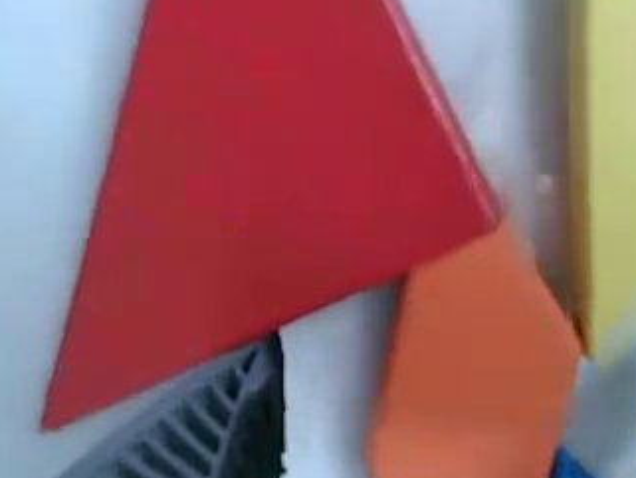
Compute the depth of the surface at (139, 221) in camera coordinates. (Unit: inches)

4.6

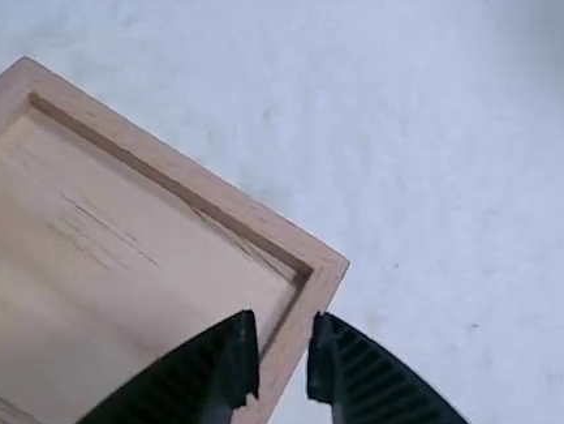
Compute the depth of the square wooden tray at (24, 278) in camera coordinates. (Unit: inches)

6.5

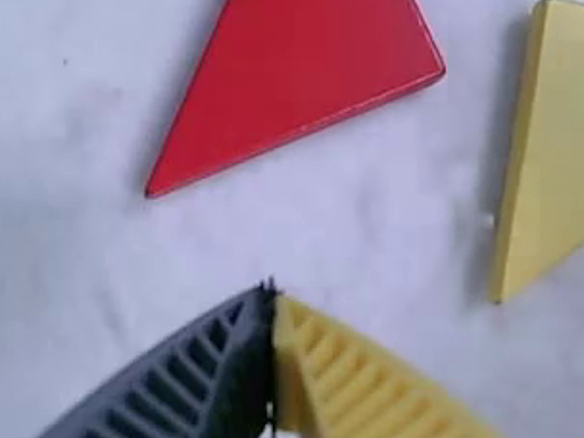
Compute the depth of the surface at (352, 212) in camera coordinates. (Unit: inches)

7.1

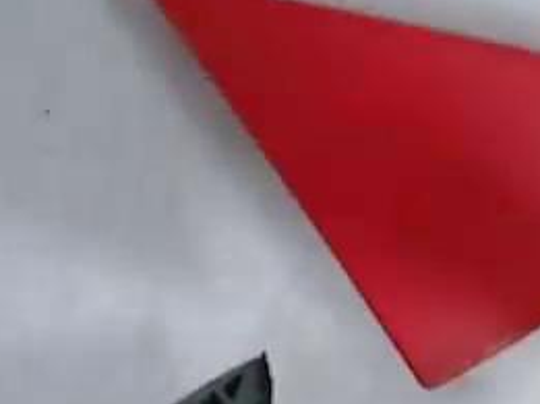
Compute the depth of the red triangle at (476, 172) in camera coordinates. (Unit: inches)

4.9

